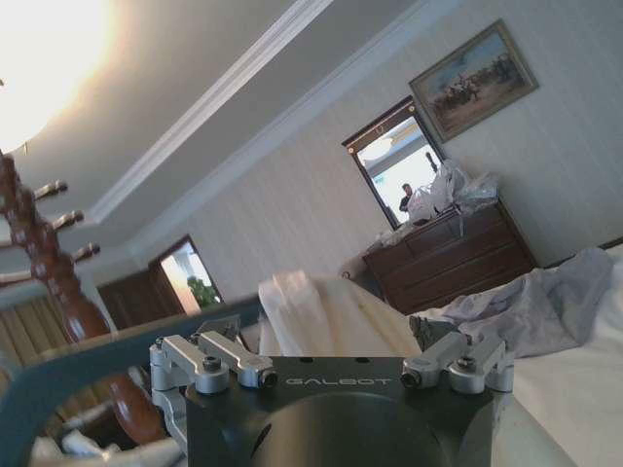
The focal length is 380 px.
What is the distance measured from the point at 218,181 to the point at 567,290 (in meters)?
3.86

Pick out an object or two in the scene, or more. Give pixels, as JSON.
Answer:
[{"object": "cream cloth", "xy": [312, 312]}]

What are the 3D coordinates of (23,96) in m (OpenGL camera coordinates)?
(-1.145, 0.566, -1.525)

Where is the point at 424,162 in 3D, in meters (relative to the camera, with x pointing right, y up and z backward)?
(1.033, 0.647, -3.341)

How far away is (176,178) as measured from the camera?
3.96 meters

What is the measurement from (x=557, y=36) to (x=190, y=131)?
2915 mm

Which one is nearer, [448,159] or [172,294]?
[448,159]

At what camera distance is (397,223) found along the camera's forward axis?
3539mm

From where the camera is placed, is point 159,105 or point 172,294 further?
point 172,294

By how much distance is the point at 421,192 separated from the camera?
10.344 feet

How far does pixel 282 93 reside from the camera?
340.5cm

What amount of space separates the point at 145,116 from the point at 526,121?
2942 mm

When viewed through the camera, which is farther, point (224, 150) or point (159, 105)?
point (224, 150)

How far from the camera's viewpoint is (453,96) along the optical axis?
316.2cm

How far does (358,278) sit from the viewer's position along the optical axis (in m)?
3.22

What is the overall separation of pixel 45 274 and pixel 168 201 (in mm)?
3809

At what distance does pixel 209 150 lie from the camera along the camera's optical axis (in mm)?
3743

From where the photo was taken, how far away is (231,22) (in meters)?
2.39
